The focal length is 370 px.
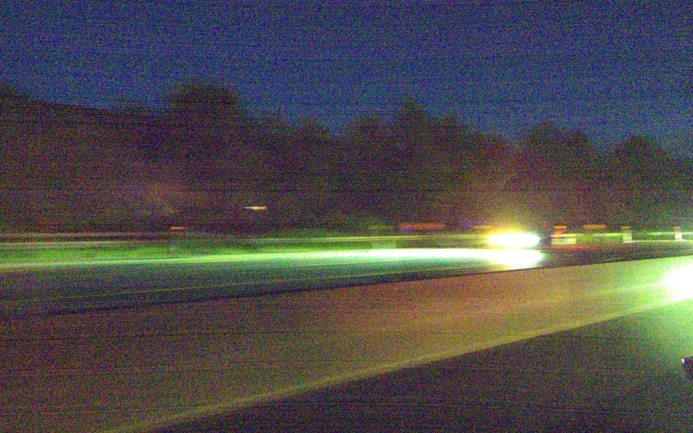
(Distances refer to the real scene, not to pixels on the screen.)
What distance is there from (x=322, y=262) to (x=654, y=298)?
31.6 ft

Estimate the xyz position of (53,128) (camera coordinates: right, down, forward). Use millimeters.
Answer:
(-16818, -4868, 21093)

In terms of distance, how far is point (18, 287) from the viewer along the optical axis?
8.24m

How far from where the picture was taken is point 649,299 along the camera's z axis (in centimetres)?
645

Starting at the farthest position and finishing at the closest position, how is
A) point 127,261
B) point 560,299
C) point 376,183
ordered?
point 376,183
point 127,261
point 560,299

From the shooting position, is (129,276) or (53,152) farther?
(53,152)

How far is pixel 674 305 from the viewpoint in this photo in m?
6.63

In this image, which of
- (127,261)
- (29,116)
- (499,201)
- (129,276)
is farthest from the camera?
(499,201)

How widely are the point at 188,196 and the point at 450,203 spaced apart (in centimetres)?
2546

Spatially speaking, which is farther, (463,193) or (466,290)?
(463,193)

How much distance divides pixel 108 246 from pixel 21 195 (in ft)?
20.2

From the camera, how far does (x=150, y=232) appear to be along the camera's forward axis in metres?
19.7

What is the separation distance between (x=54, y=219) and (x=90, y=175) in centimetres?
302

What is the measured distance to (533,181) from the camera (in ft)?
151

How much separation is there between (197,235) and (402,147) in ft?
80.5

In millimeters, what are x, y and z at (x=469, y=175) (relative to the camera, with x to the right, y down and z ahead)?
(12193, -3958, 36414)

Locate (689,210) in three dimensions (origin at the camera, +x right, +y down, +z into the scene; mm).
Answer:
(57696, -1042, 61884)

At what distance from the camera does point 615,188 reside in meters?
55.2

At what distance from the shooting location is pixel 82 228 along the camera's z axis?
20.4m

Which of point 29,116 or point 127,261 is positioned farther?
point 29,116

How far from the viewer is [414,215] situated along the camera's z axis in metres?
34.9

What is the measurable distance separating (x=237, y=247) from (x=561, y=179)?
44.3 metres

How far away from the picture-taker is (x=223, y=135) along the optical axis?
26.8 metres
